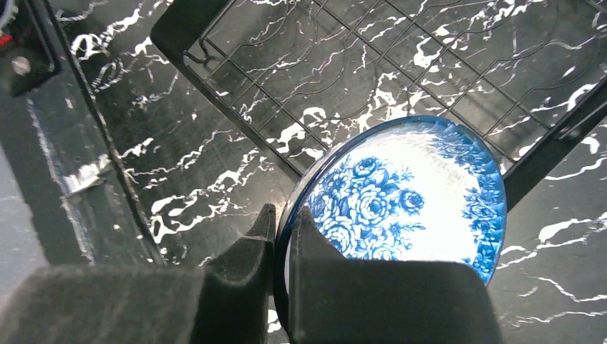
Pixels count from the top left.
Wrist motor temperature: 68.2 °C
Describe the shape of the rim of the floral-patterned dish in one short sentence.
The rim of the dish is round.
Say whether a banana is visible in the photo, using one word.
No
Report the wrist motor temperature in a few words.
68.2 °C
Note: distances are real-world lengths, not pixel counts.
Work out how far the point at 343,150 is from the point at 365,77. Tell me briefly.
Roughly 19.2 cm.
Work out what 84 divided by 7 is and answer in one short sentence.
84 divided by 7 is 12.
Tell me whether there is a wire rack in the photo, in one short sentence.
Yes, there is a dark wire rack on the counter.
